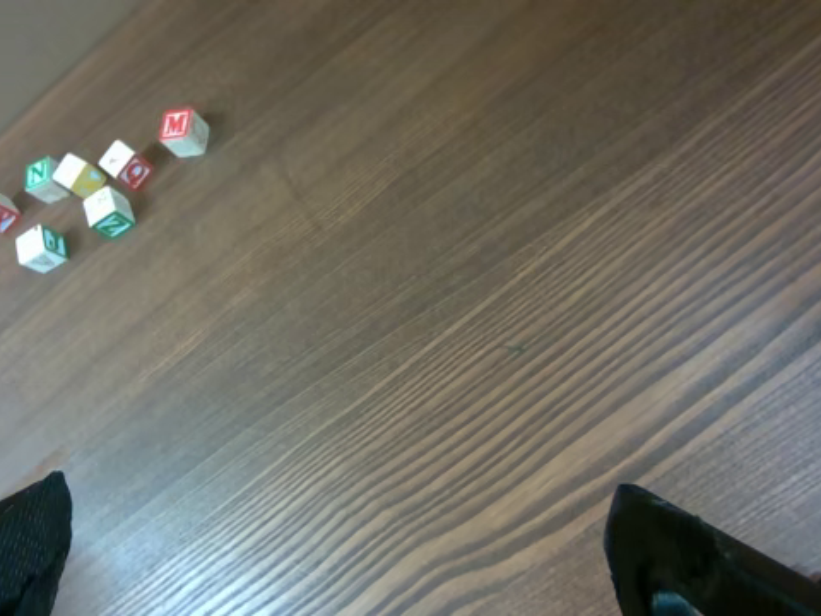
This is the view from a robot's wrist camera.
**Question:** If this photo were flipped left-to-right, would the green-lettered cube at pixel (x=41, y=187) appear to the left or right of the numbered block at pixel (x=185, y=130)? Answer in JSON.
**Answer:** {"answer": "right"}

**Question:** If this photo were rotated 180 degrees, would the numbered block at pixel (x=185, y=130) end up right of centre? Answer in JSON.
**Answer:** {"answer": "yes"}

